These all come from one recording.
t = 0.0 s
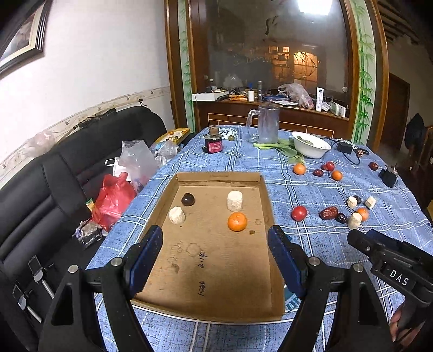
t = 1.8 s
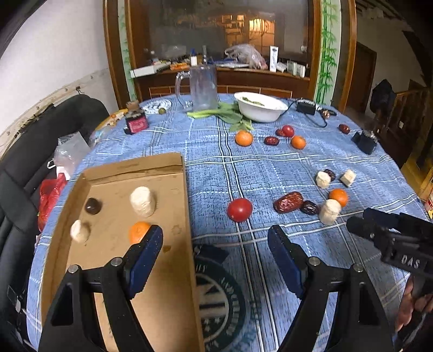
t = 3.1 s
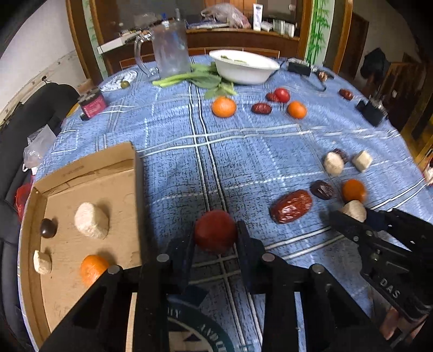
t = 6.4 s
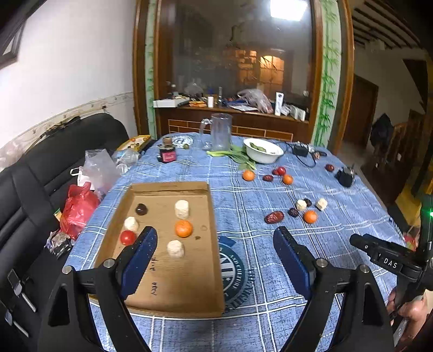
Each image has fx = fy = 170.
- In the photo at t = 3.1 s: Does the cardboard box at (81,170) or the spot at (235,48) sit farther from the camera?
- Probably the spot at (235,48).
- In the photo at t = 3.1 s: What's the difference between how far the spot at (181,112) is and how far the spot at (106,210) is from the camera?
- The spot at (181,112) sits 90 millimetres further back.
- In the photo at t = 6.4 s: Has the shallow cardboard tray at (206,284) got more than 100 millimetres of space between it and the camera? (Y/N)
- Y
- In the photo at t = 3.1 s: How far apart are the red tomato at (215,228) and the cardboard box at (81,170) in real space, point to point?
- I'd say 188 millimetres.
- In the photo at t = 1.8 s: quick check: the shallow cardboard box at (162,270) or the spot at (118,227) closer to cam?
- Closer: the shallow cardboard box at (162,270)
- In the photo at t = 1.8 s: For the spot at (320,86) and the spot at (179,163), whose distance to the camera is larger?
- The spot at (320,86) is the more distant one.
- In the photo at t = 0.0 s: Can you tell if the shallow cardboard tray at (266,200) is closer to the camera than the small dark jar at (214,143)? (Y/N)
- Y
